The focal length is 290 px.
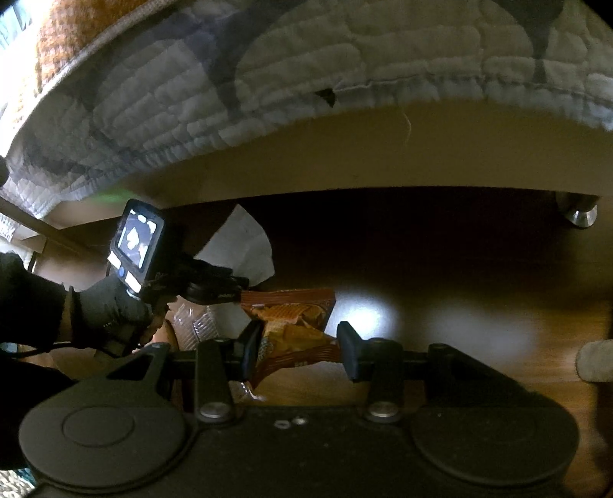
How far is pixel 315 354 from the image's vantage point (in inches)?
5.68

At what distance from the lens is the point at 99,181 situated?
20.4 centimetres

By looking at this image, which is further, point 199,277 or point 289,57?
point 199,277

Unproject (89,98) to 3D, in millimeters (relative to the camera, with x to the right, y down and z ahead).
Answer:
(-123, -94, 109)

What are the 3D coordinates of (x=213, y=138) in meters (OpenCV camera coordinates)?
(-0.048, -0.066, 0.138)

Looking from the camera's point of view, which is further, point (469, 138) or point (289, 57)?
point (469, 138)

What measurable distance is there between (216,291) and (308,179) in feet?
0.537

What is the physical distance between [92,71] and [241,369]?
159 mm

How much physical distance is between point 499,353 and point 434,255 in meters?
0.146

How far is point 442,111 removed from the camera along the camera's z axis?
0.350 feet

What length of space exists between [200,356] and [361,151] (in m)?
0.135

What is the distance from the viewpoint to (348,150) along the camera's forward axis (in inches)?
6.09

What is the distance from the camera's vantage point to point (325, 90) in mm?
100

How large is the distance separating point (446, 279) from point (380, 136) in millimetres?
235

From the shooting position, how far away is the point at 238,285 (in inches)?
13.33

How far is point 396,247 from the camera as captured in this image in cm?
34.9

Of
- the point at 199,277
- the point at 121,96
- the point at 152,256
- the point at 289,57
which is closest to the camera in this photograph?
the point at 289,57

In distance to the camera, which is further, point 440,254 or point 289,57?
point 440,254

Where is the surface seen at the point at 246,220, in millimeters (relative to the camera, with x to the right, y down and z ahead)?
(-89, -65, 440)

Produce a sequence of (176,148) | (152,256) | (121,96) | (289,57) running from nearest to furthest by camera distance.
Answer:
(289,57) < (121,96) < (176,148) < (152,256)

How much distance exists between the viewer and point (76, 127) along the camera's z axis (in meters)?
0.133

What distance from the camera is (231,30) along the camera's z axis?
78 mm

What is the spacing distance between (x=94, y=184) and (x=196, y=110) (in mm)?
170
